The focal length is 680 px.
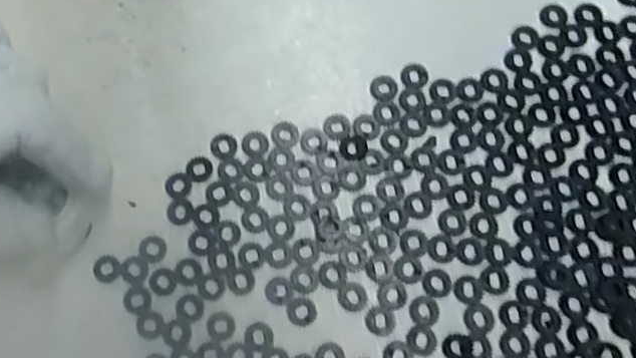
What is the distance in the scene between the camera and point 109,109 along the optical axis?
10.35 inches

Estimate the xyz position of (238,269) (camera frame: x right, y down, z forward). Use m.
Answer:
(-0.031, 0.034, 0.257)

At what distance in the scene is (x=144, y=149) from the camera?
262mm

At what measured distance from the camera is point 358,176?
0.882ft

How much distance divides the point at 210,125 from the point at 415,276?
0.315ft

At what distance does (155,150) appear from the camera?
0.262m

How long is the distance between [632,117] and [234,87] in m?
0.154

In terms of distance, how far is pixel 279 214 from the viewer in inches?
10.35

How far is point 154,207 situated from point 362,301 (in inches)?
3.35

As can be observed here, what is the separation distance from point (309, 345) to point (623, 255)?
0.119 metres

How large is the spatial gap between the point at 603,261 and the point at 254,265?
12.6cm

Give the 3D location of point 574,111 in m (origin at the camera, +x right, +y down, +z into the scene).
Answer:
(0.096, -0.027, 0.283)

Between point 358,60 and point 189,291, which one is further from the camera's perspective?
point 358,60

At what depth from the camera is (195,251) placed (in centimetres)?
25.7

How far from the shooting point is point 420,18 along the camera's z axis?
287 millimetres

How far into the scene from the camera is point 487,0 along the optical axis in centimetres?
29.1

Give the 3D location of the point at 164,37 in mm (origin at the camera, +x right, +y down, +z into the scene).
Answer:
(-66, -60, 275)

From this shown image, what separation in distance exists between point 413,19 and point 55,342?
191 mm

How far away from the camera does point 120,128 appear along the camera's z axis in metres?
0.262
